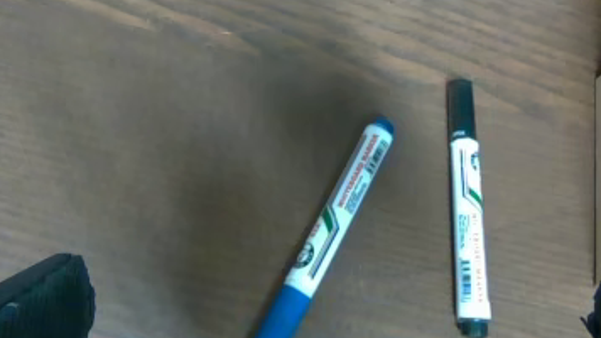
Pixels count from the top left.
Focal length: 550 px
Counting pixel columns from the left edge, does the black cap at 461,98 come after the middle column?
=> yes
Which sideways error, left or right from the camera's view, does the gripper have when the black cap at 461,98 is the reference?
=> left
